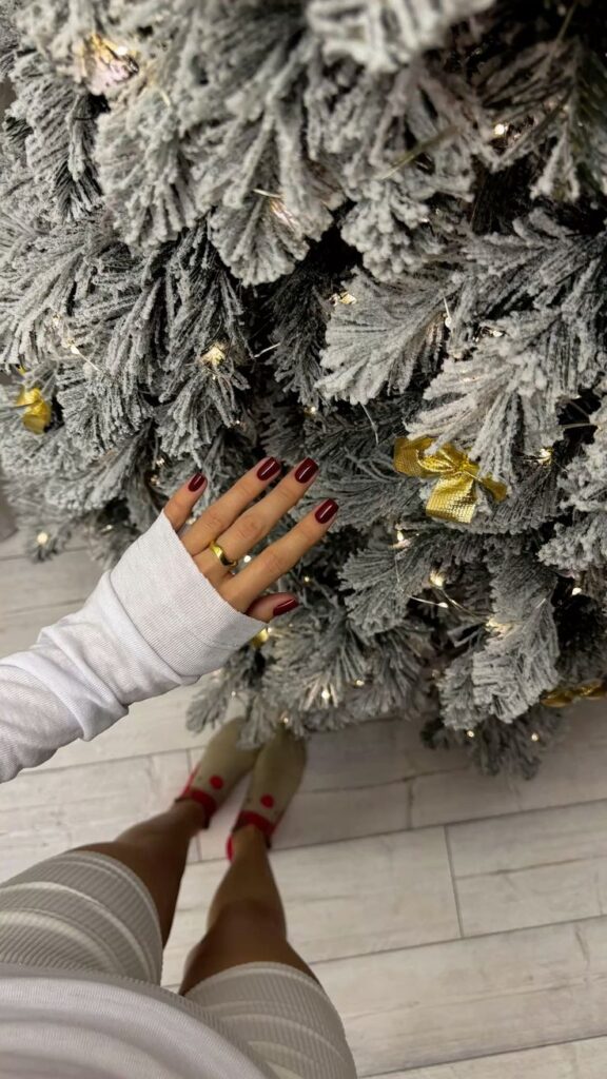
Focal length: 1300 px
### Report the point-to-point distance between the ribbed sleeve cuff at (177, 603) and the gold bow at (449, 478).
204mm

### The gold bow at (449, 478) length?
83mm

### What is the distance between the camera and the gold bow at (449, 478)?
884mm

### Give the true size of the ribbed sleeve cuff at (177, 603) along its longest axis.
102mm

